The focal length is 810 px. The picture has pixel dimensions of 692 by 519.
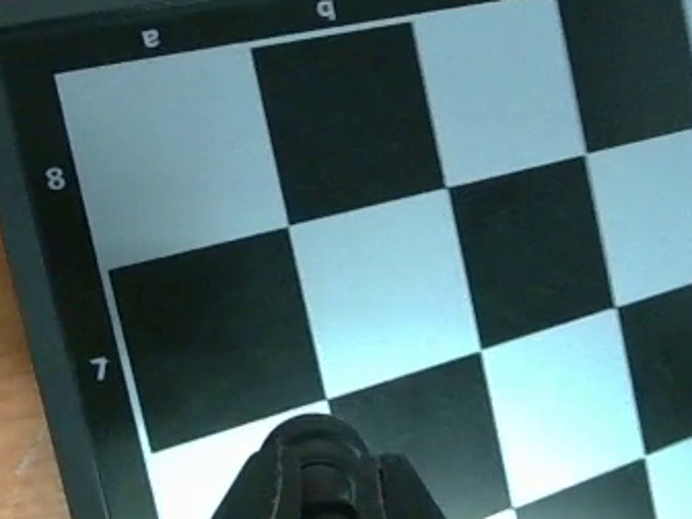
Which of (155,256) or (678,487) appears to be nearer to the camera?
(155,256)

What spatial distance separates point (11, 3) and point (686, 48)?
0.132 m

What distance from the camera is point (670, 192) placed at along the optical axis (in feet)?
0.552

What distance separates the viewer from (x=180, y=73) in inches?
5.24

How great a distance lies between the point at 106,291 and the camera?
0.131 m

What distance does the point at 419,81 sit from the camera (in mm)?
148

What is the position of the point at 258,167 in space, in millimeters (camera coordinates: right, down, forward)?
(-15, -16, 139)

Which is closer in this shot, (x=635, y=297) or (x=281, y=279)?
(x=281, y=279)

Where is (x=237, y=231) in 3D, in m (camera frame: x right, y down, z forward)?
(-0.019, -0.005, 0.138)

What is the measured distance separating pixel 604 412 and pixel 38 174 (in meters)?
0.117

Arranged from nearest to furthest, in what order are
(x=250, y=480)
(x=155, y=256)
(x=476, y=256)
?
(x=250, y=480)
(x=155, y=256)
(x=476, y=256)

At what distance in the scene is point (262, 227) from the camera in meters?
0.139

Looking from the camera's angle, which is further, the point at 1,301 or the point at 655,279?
the point at 655,279

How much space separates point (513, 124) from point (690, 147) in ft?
0.140

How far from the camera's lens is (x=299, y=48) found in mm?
140

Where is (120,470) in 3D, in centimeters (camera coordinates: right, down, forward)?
(-3.7, 3.5, 13.3)

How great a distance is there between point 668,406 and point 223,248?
99mm

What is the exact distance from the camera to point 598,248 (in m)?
0.163

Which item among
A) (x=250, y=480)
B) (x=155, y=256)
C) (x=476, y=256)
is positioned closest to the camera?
(x=250, y=480)

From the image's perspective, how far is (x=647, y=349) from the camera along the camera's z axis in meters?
0.168

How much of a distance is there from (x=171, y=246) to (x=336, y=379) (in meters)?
0.038

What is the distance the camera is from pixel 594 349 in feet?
0.536
